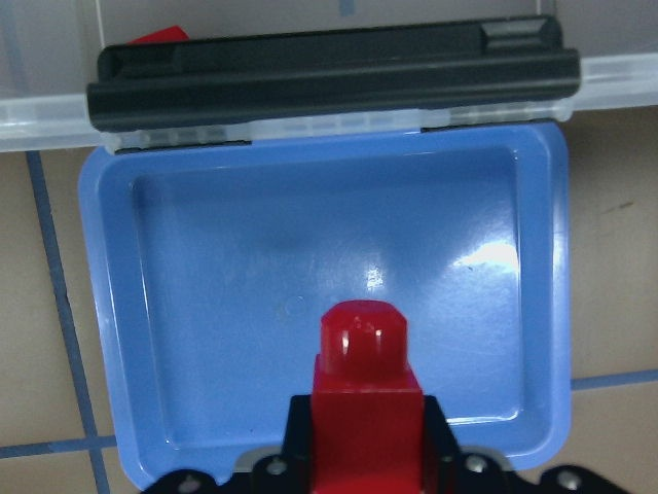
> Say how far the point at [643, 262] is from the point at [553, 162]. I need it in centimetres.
Close to 11.7 cm.
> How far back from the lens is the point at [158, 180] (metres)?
Depth: 0.341 m.
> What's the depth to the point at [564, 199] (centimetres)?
Maybe 33.2 cm.
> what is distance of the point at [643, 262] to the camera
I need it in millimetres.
Around 363 mm.
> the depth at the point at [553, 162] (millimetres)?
About 327 mm from the camera.
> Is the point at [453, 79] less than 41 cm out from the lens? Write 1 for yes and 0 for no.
1
